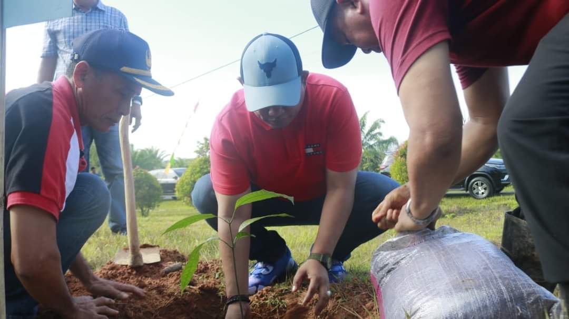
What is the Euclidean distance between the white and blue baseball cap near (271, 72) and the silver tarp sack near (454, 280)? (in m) Roughly 0.73 m in a straight line.
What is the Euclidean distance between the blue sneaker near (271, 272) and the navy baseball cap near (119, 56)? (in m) Roughly 0.86 m in a straight line.
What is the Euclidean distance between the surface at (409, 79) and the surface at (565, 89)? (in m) Roughly 0.28 m in a straight line.
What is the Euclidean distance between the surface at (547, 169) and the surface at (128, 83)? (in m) Roughly 1.09 m in a straight line.
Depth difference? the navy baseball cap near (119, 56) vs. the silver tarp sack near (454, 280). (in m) by 0.39 m
